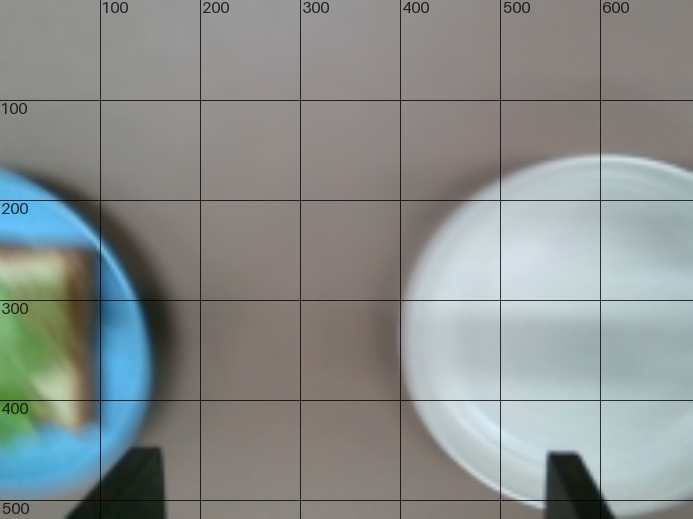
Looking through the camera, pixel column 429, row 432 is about 38.5 cm away.
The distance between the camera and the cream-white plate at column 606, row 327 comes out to 34.1 cm.
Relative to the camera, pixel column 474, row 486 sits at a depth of 38.9 cm.
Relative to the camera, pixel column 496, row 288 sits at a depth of 34.3 cm.
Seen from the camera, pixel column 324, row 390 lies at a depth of 39.0 cm.
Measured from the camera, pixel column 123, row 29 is 35.8 cm away.
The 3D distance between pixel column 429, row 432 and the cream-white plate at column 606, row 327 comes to 11.9 cm.
